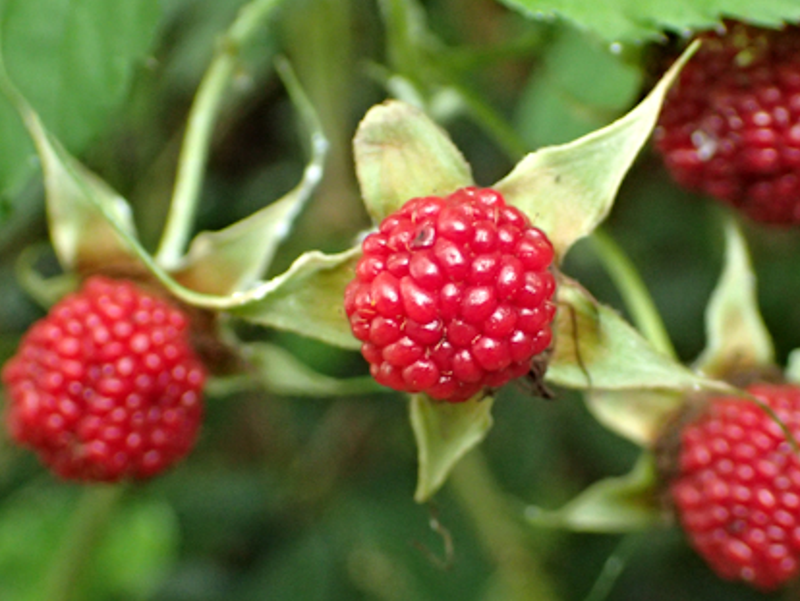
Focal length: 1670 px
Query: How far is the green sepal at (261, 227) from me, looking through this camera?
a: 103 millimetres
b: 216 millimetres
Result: a
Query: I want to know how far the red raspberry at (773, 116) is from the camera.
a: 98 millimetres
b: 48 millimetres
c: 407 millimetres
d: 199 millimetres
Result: a
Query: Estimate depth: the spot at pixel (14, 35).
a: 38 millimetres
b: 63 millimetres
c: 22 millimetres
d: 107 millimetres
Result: d
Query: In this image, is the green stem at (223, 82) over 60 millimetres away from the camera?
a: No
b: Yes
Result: b
